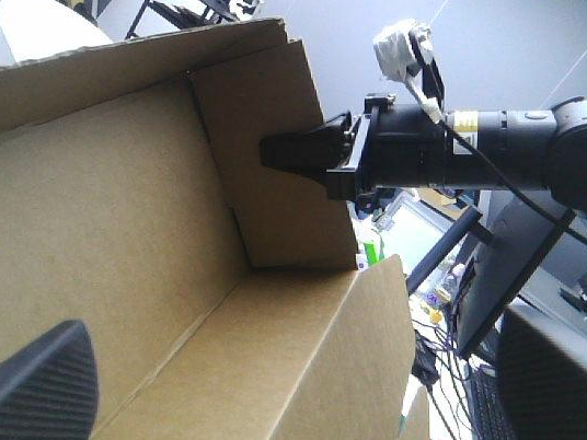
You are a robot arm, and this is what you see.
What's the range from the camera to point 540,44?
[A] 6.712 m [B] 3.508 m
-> B
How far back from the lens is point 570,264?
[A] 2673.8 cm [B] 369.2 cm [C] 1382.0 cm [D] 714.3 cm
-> B
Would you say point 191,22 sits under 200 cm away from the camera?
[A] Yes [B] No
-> B
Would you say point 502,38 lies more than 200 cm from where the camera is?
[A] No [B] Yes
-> B
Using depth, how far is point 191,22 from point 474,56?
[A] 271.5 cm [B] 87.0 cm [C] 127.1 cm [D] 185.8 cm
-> D
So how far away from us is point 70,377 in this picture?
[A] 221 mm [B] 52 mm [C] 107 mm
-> C
